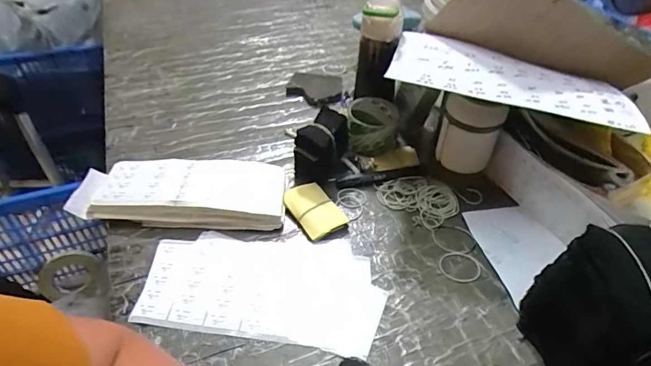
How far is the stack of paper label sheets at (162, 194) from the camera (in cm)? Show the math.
Endpoints: (67, 200), (284, 207)
True span ≈ 31.8 cm
Span in the image = sqrt((284 - 67)^2 + (207 - 200)^2) = 217 px
Focal length ≈ 430 px
Depth = focal length * true span / span in the image = 430 * 31.8 / 217 = 63.0 cm
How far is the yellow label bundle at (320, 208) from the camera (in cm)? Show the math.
Endpoints: (295, 186), (331, 233)
True span ≈ 8.6 cm
Span in the image = sqrt((331 - 295)^2 + (233 - 186)^2) = 59 px
Depth = focal length * true span / span in the image = 430 * 8.6 / 59 = 62.7 cm
